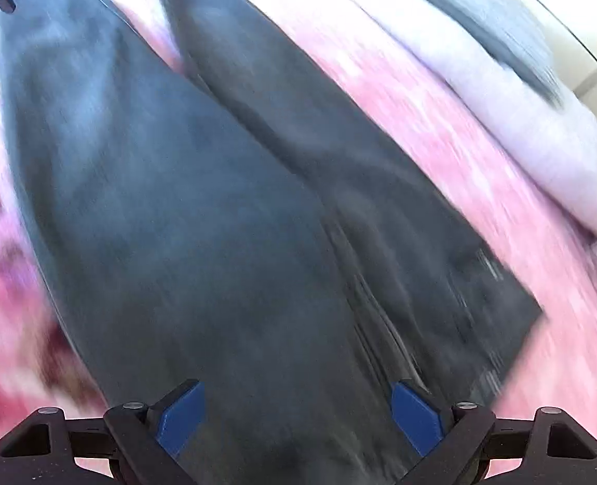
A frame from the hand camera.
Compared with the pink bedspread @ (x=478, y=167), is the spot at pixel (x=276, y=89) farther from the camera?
No
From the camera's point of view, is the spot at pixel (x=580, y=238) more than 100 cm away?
No
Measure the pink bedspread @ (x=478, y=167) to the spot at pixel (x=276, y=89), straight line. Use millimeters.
348
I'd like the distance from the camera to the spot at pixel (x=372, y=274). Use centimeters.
34.3
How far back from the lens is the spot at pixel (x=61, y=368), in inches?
8.2
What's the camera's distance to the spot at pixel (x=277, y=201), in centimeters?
33.6
